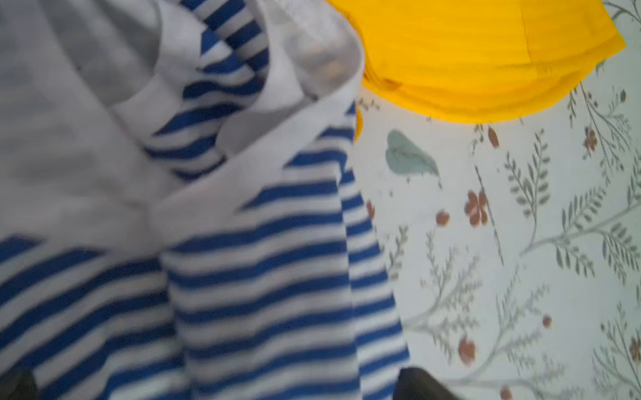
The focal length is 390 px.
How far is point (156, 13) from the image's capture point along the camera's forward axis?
11.4cm

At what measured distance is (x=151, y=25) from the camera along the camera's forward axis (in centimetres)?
11.4

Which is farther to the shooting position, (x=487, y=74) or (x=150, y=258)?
(x=487, y=74)

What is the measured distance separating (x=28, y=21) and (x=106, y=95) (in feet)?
0.10

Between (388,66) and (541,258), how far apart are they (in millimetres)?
128

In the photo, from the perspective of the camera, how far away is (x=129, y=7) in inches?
4.35

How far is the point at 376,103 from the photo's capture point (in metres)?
0.17

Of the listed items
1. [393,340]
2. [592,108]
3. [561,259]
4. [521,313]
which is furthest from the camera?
[592,108]

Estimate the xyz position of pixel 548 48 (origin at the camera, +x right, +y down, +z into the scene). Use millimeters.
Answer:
(106, -70, 217)

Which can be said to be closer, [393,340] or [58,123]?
[58,123]

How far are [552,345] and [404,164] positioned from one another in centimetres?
11.8

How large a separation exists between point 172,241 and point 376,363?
0.09 metres

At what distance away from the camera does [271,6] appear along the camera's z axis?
0.12m

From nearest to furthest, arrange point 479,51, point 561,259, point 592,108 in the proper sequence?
point 479,51 → point 561,259 → point 592,108

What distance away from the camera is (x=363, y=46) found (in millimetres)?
149

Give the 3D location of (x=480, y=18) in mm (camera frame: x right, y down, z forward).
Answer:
(67, -76, 189)

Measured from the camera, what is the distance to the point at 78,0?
0.10 metres

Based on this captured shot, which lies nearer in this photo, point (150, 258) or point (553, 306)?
point (150, 258)

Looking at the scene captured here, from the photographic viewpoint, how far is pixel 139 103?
0.11 metres

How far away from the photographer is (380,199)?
0.17 m

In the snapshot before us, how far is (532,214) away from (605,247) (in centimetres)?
6.1

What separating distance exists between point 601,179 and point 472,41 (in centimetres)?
12.8

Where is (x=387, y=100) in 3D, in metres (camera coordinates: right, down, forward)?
(0.026, -0.040, 0.175)
